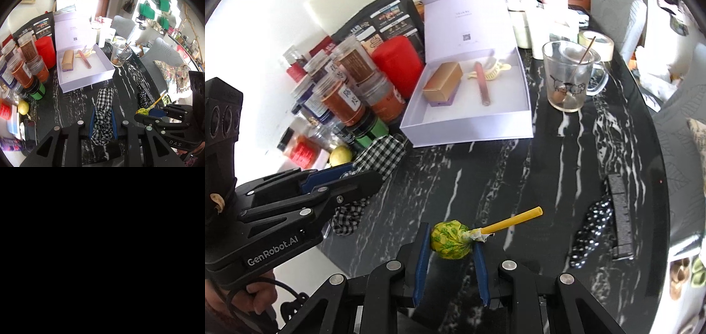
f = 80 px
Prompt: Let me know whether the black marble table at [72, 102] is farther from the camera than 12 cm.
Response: Yes.

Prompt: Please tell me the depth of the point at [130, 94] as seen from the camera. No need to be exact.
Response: 33 cm.

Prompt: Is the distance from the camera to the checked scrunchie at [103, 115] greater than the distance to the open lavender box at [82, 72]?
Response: No.

